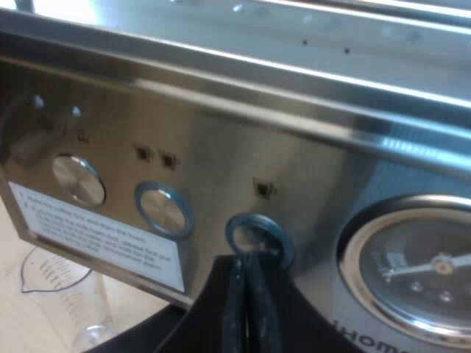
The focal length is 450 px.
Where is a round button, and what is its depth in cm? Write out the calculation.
Pixel: (76, 176)
Opposite edges: (57, 157), (102, 202)
Span in the image = √((102 - 57)² + (202 - 157)²) = 64 px
Actual span ≈ 1.9 cm
Depth = focal length × actual span / span in the image = 450 × 1.9 / 64 = 13.4 cm
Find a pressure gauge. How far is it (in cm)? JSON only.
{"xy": [405, 250], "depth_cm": 10.4}
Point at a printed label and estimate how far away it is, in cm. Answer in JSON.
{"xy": [140, 251], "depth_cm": 15.0}
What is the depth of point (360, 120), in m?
0.091
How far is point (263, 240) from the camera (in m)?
0.120
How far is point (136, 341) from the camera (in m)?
0.181
